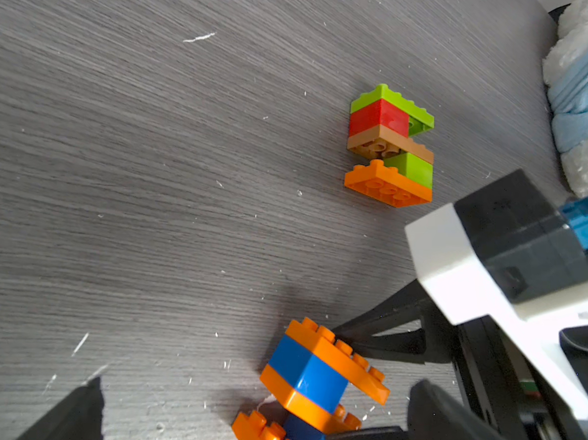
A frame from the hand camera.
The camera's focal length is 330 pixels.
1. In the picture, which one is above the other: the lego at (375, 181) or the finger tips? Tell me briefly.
The lego at (375, 181) appears above the finger tips in the picture.
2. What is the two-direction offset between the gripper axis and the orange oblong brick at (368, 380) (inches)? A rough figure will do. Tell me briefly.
You'd move 3 inches to the right and 3 inches down.
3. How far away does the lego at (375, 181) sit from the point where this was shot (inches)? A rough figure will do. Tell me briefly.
Approximately 9 inches.
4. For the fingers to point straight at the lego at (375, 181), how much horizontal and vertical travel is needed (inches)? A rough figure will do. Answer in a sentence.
The offset is 4 inches to the right and 0 inches up.
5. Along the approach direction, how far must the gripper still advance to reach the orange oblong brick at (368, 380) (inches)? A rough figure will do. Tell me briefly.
I'd say 3 inches.
